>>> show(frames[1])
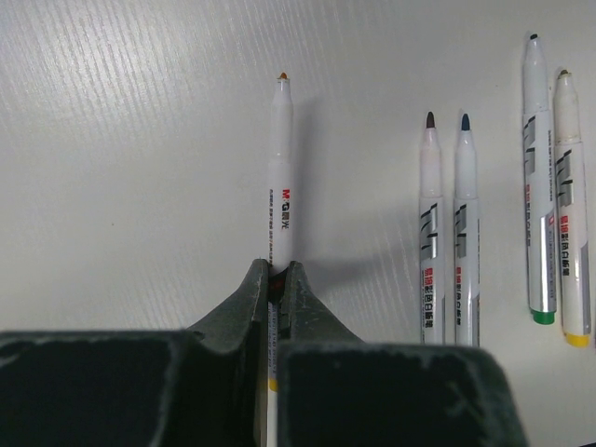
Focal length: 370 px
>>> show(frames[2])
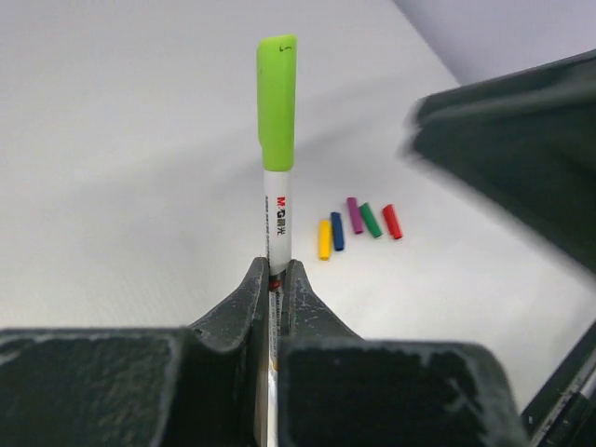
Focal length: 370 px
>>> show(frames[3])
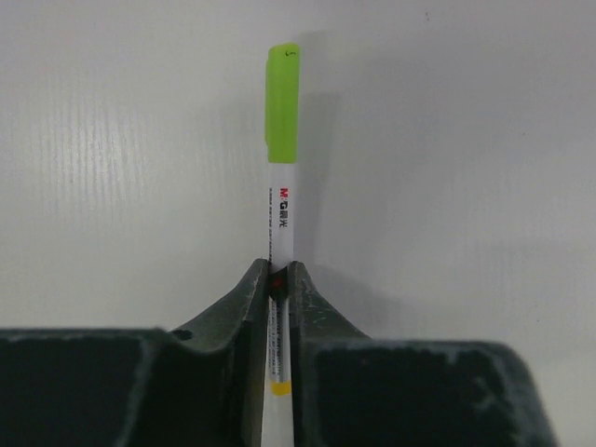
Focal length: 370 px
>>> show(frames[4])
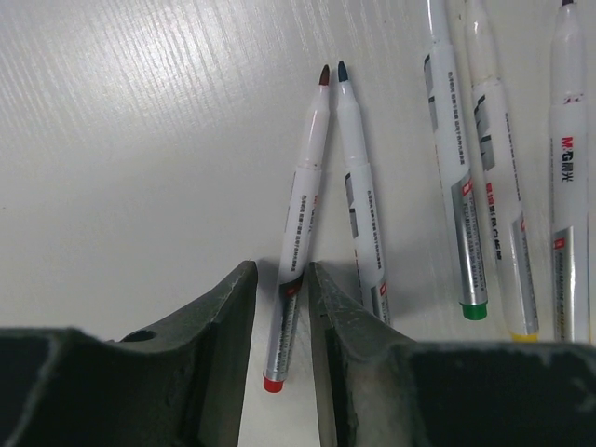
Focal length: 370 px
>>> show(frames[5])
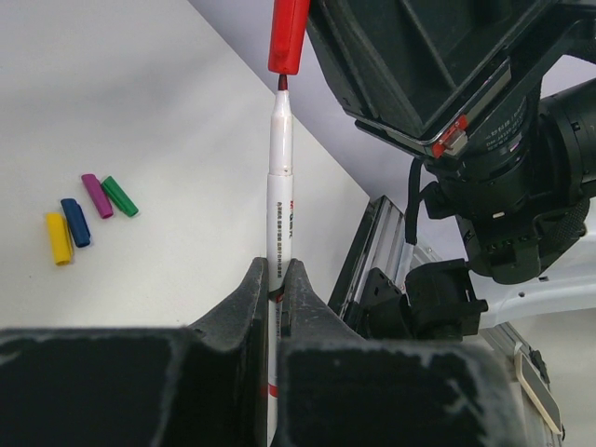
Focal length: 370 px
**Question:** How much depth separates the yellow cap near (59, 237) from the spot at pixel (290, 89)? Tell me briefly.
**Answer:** by 0.354 m

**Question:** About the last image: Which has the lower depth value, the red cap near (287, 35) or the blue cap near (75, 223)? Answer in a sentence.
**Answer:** It looks like the red cap is nearer.

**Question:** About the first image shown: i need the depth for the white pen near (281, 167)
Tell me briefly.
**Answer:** Maybe 0.131 m.

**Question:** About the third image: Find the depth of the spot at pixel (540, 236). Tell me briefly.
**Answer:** About 0.168 m from the camera.

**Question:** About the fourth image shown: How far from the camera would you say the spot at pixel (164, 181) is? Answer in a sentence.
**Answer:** It's roughly 0.147 m from the lens.

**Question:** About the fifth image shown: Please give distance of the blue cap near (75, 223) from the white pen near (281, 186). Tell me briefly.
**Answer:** Somewhere around 0.241 m.

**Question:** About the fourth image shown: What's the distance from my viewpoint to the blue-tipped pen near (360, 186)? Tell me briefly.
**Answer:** Roughly 0.132 m.

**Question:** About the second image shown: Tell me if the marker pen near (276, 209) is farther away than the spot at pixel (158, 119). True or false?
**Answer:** false

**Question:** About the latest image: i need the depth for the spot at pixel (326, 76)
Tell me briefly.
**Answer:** Roughly 0.165 m.

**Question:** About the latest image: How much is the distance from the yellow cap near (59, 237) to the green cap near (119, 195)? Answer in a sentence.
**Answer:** That's roughly 0.066 m.

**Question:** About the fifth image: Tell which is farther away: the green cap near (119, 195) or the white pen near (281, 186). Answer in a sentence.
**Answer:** The green cap sits farther back.

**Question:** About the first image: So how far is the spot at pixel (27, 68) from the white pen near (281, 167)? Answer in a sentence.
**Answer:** The distance is about 0.110 m.

